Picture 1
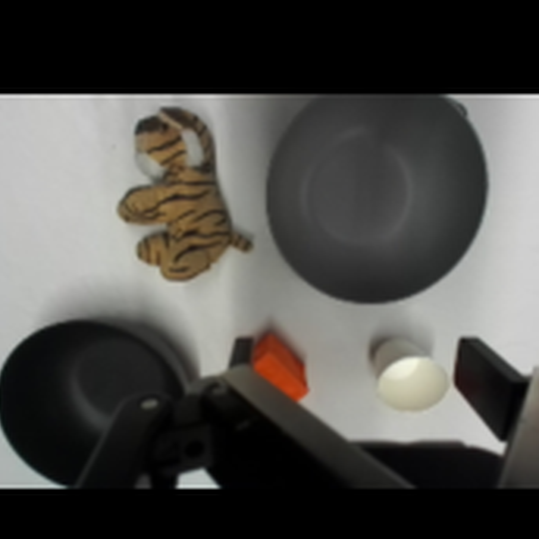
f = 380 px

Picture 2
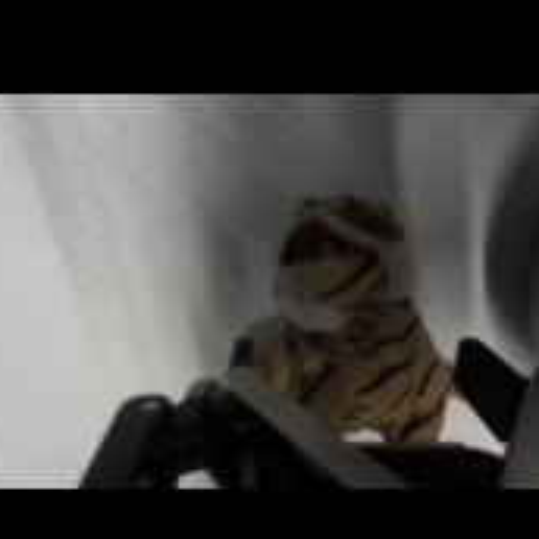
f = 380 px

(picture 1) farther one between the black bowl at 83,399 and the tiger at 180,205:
The black bowl
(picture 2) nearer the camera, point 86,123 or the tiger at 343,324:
The tiger at 343,324
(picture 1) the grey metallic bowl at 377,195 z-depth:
360 mm
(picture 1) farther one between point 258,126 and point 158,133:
Point 258,126
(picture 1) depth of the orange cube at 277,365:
342 mm
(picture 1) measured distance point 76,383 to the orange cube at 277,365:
218 mm
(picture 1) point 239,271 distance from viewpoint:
378 mm
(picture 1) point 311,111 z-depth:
321 mm
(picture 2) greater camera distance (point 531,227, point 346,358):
Point 531,227
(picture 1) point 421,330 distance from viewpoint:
387 mm
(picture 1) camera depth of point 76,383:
395 mm
